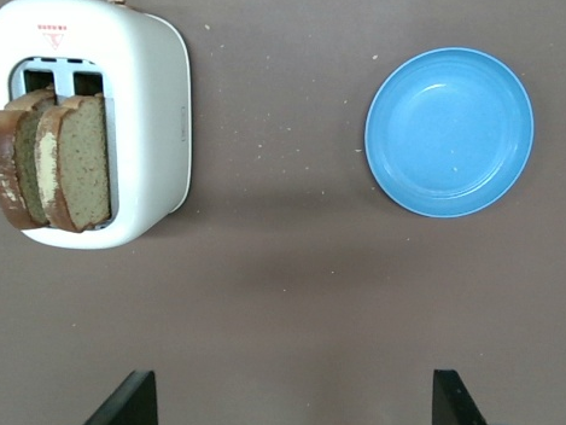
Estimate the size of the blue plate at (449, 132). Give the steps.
True size ≈ 20.0 cm
Edge pixels: (449, 47), (449, 217)
Size in the image = 217 - 47 = 170 px
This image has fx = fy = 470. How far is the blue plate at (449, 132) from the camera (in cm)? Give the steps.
Depth = focal length · true size / size in the image = 470 · 20.0 / 170 = 55.3 cm
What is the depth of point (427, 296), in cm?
62.5
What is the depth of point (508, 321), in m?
0.64
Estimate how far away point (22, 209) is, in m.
0.36
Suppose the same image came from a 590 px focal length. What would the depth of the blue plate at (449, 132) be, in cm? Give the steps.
Depth = focal length · true size / size in the image = 590 · 20.0 / 170 = 69.4 cm
